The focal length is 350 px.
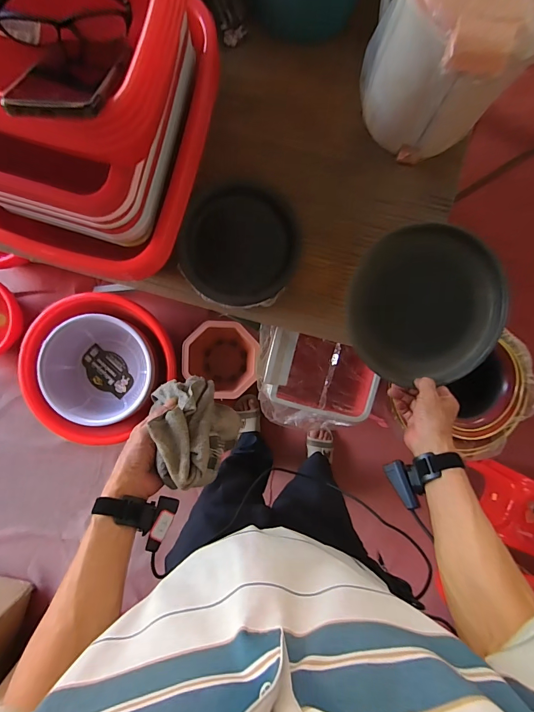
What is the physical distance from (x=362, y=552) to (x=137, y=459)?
15.82 inches

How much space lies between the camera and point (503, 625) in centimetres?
33.0

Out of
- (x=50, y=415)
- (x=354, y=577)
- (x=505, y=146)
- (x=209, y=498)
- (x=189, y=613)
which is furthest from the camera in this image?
(x=505, y=146)

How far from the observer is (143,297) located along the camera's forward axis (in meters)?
1.250

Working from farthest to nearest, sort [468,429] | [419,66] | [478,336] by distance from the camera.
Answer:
[468,429]
[478,336]
[419,66]

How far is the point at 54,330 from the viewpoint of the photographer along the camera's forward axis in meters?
1.126

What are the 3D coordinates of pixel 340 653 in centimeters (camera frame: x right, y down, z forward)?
(5.1, 20.9, 23.6)

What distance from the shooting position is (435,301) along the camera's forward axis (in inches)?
23.21

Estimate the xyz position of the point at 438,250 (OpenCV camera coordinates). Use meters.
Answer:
(0.266, -0.162, 0.567)

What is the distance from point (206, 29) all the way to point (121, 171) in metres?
0.292

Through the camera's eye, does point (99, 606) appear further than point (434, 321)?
No

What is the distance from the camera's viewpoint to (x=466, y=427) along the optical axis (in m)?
0.839

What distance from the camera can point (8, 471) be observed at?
130.3 cm

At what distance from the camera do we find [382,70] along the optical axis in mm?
571

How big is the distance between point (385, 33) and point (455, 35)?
6.03 inches

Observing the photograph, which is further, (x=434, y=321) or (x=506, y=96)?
(x=506, y=96)

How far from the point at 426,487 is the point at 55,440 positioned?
1.308m

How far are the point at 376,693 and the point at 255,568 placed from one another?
0.485 feet

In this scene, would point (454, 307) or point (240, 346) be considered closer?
point (454, 307)

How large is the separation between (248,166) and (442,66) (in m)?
0.343

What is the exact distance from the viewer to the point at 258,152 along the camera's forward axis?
698 millimetres

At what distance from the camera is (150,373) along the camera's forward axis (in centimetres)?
115.0

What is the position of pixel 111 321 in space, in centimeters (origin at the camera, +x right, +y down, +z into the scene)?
(-52.3, -11.1, 119.2)
